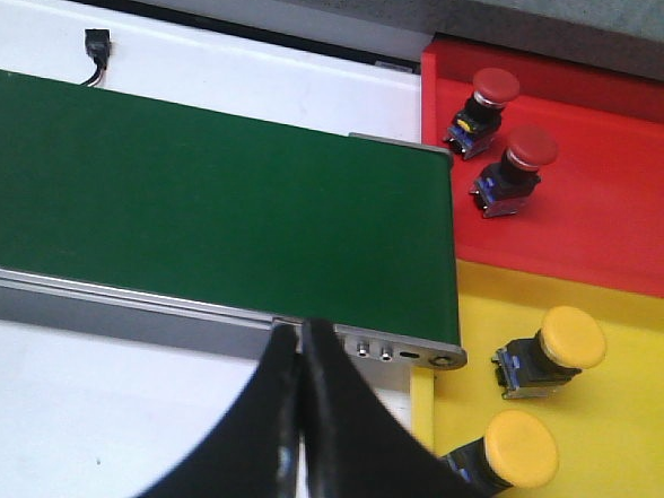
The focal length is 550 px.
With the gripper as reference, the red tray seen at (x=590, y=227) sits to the right.
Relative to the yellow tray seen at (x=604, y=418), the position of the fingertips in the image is higher.
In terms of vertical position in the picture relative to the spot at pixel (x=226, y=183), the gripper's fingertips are further down.
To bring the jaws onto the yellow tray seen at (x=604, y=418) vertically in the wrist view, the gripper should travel 0.19 metres down.
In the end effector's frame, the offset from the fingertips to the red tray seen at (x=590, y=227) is 0.24 metres right, 0.10 metres down and 0.34 metres forward.
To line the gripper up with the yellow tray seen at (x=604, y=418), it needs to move 0.20 metres right.
